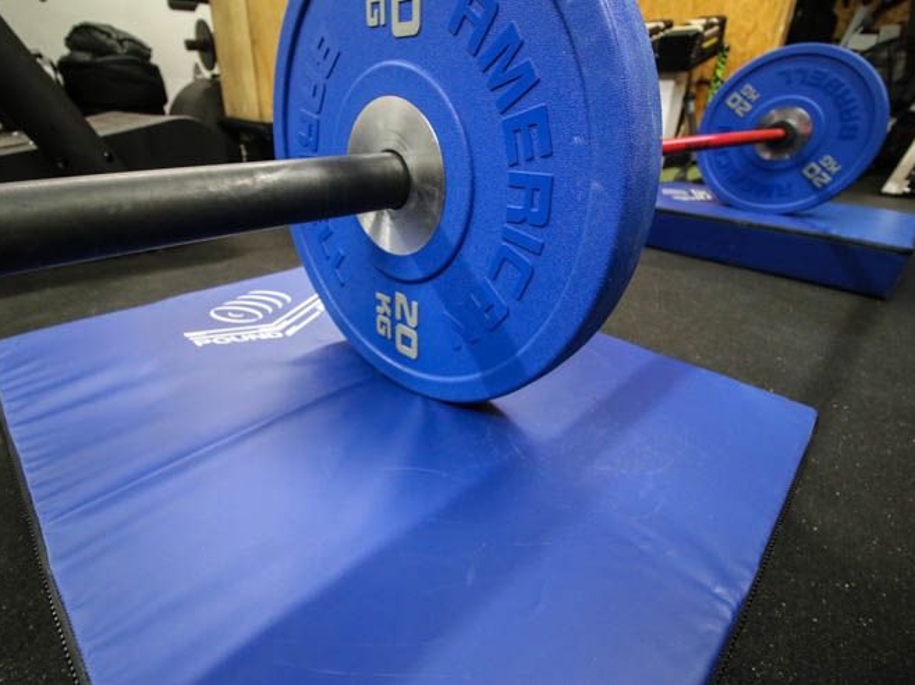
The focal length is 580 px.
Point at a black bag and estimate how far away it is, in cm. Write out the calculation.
Location: (110, 71)
Edges: (66, 41), (165, 103)
Size in the image = √((165 - 66)² + (103 - 41)²) = 117 px
Real size ≈ 39.2 cm
Distance from the camera = focal length · real size / size in the image = 580 · 39.2 / 117 = 194.3 cm
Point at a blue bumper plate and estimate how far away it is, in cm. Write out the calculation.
Location: (818, 100)
Edges: (710, 188), (876, 73)
Size in the image = √((876 - 710)² + (188 - 73)²) = 202 px
Real size ≈ 47.3 cm
Distance from the camera = focal length · real size / size in the image = 580 · 47.3 / 202 = 135.8 cm
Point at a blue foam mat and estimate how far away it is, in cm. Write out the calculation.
Location: (788, 238)
Edges: (655, 219), (908, 255)
Size in the image = √((908 - 655)² + (255 - 219)²) = 256 px
Real size ≈ 59.9 cm
Distance from the camera = focal length · real size / size in the image = 580 · 59.9 / 256 = 135.7 cm
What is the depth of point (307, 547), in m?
0.565
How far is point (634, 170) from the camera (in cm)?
50.6
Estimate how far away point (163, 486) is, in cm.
61.7
